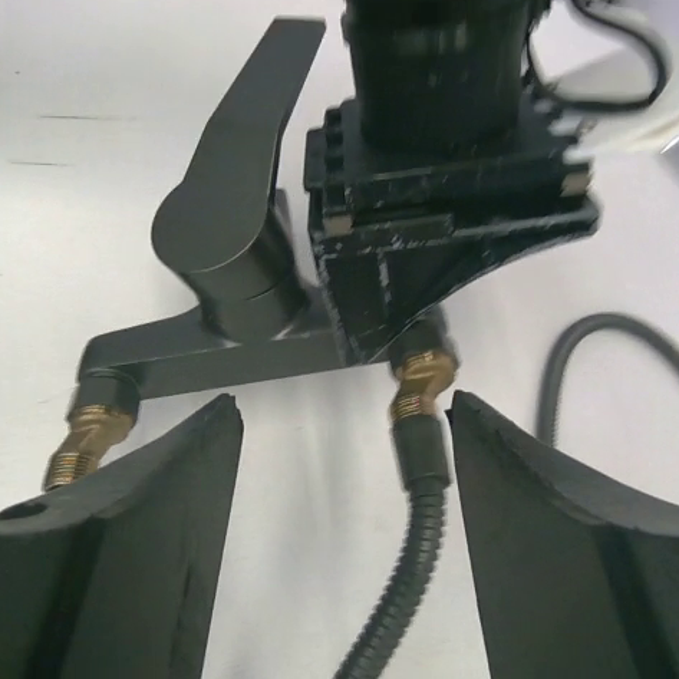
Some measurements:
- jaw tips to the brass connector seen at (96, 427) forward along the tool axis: 1.8 inches.
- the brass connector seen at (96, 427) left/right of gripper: Left.
